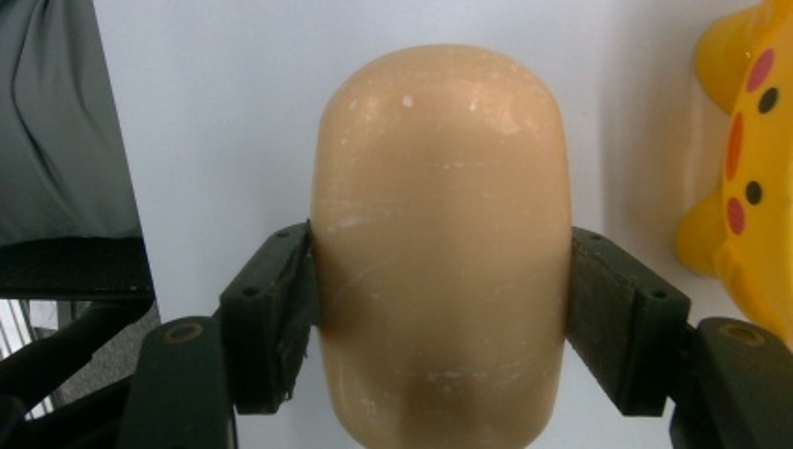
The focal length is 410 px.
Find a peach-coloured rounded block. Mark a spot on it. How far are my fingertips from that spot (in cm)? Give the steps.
Where the fingertips would meet: at (427, 255), depth ≈ 11.2 cm
Peach-coloured rounded block: at (442, 201), depth ≈ 7.1 cm
Forward = object depth - fingertip depth = 7.1 - 11.2 = -4.1 cm
Right of the fingertips ≈ -0.1 cm
Down from the fingertips ≈ -1.2 cm
Distance = √(forward² + right² + down²) = √((-4.1)² + (-0.1)² + (-1.2)²) = 4.3 cm
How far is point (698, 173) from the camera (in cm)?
14.0
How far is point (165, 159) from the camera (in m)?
0.153
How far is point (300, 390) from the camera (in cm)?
16.7
